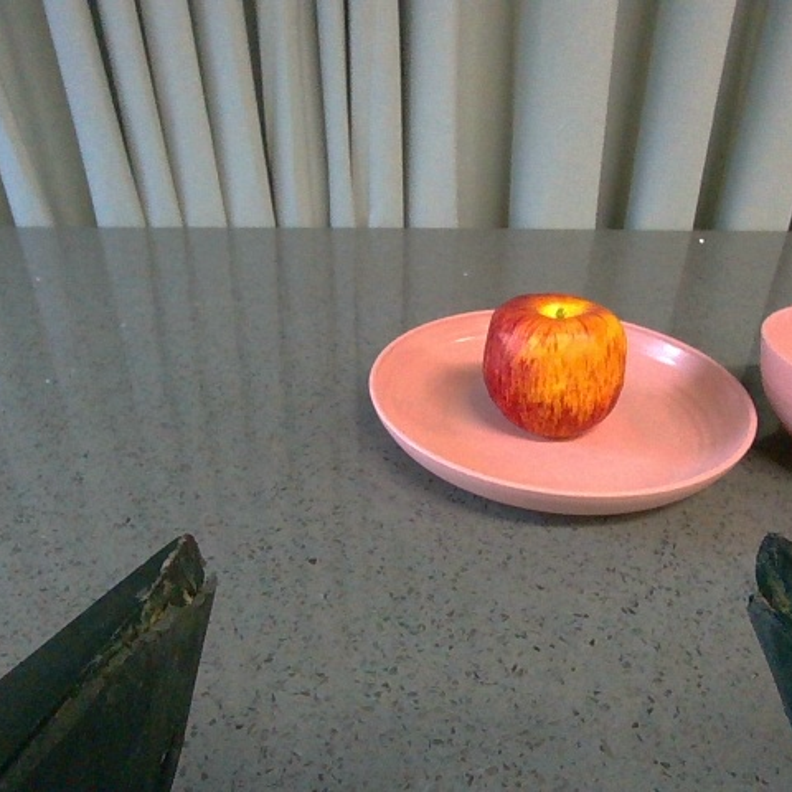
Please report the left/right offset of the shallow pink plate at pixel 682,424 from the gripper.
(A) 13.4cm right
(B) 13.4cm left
A
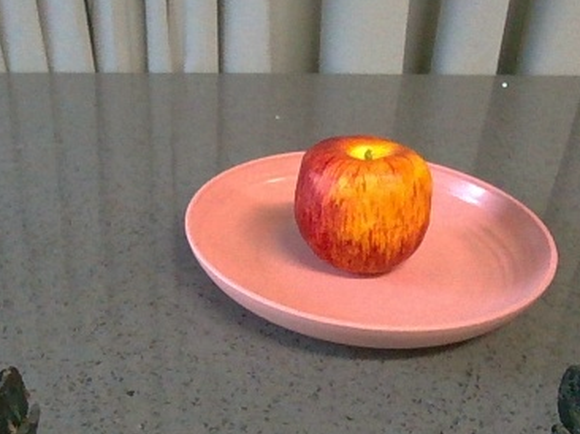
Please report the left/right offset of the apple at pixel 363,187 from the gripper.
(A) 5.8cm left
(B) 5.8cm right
B
